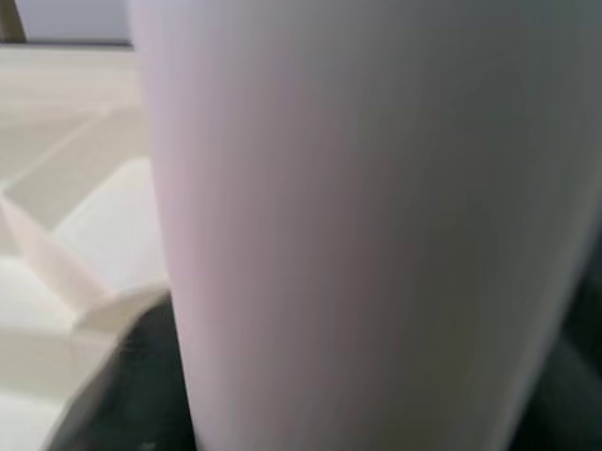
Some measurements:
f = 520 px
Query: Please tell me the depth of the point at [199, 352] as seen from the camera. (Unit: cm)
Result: Approximately 5.5 cm.
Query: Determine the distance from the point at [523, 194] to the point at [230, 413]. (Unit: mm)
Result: Roughly 37 mm.
